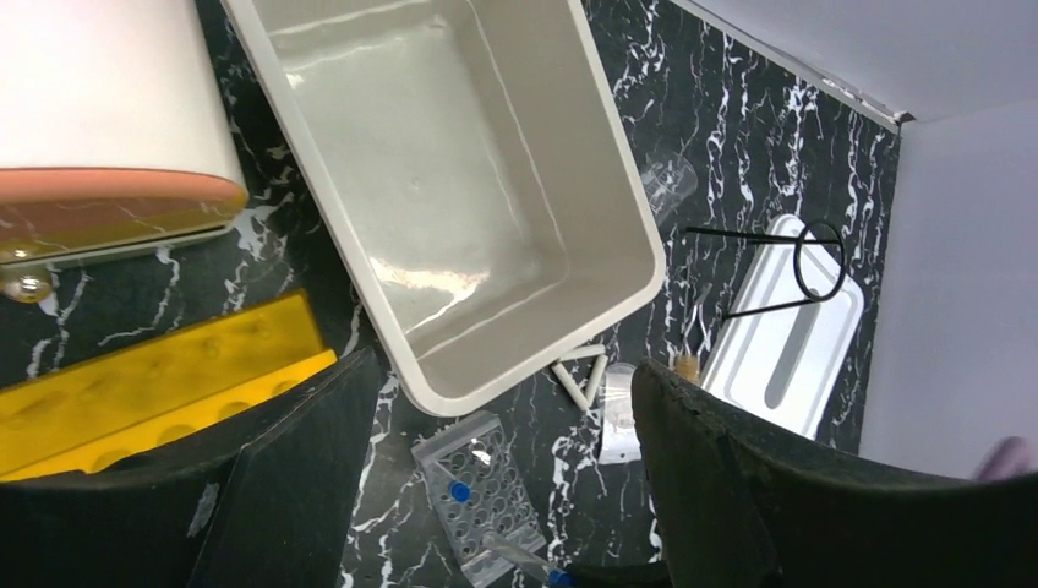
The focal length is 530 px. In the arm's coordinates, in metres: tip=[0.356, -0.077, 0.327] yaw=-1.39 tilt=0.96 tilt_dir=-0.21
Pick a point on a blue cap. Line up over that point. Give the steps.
Blue cap: pixel (459, 489)
Where the gripper would land: (320, 316)
Error right in the picture ≈ 0.115 m
Error up in the picture ≈ -0.156 m
Picture right, in the arm's axes = (cos(yaw), sin(yaw)) = (cos(-1.39), sin(-1.39)) = (0.180, -0.984)
Picture up, in the arm's axes = (-sin(yaw), cos(yaw)) = (0.984, 0.180)
Move = error right × picture right + error up × picture up = 0.115 × (0.180, -0.984) + (-0.156) × (0.984, 0.180) = (-0.133, -0.141) m
Target = tip + move = (0.356, -0.077) + (-0.133, -0.141) = (0.223, -0.218) m
Length of the move = √((-0.133)² + (-0.141)²) = 0.194 m
Lined up to begin with (within 0.02 m)? 0.194 ≥ 0.02, so no
